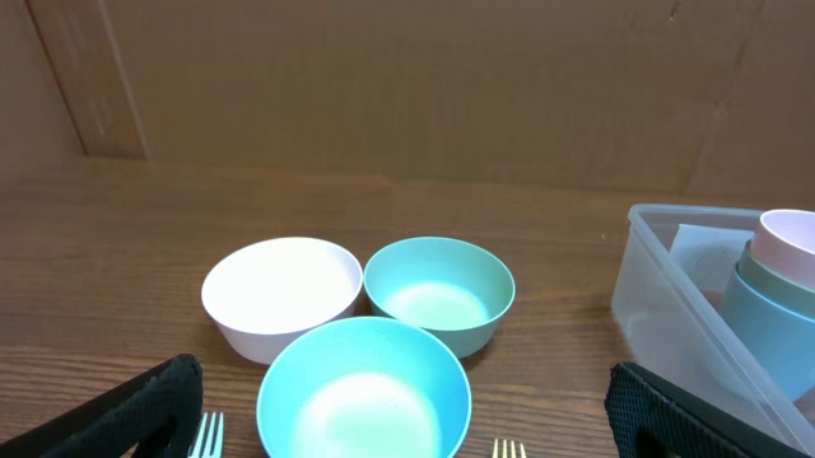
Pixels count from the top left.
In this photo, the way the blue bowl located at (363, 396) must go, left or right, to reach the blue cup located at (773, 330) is right.
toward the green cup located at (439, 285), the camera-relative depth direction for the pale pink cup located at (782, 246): farther
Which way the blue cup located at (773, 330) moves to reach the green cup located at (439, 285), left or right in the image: left.
